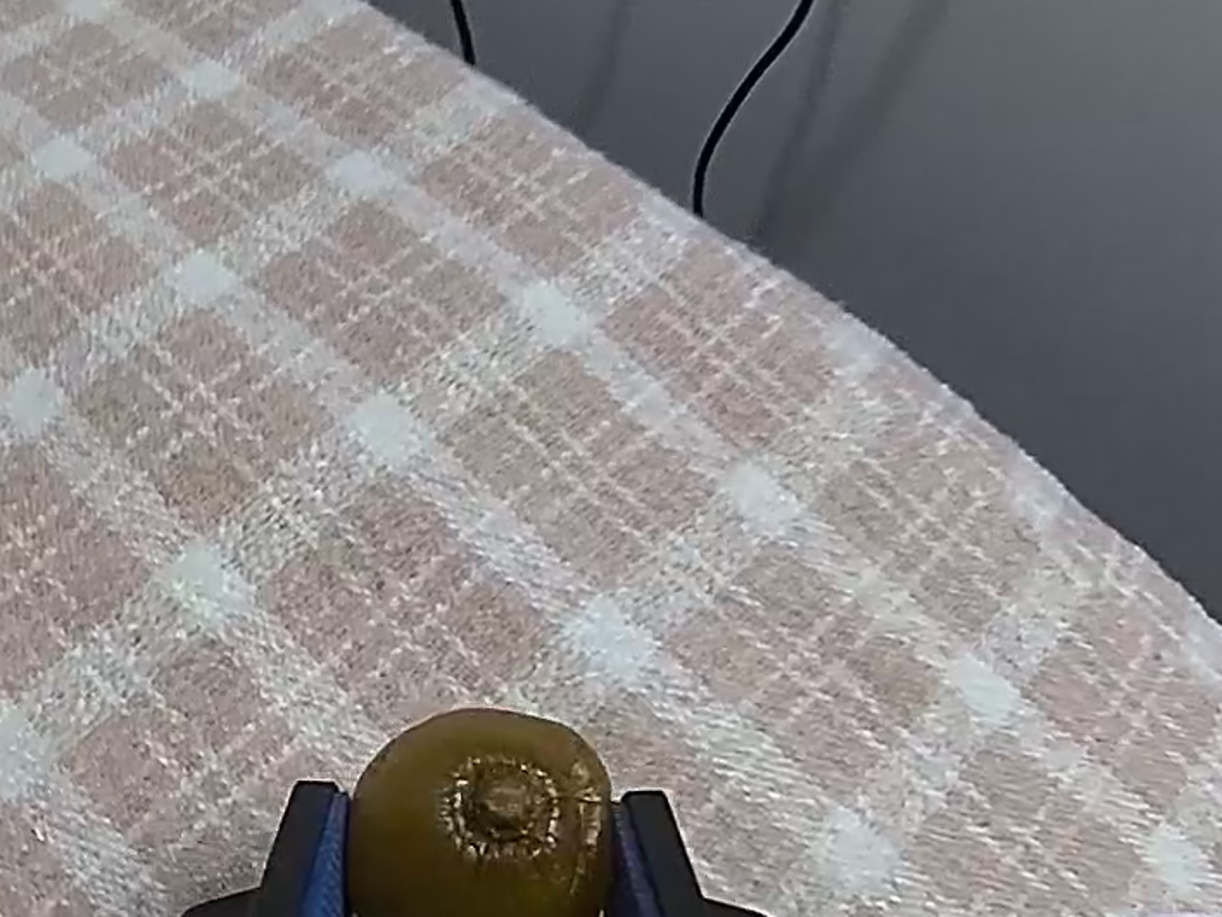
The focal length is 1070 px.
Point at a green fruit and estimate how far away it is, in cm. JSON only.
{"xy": [482, 819], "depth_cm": 10.6}
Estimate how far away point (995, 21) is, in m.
0.257
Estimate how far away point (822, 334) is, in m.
0.191
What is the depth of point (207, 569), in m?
0.157
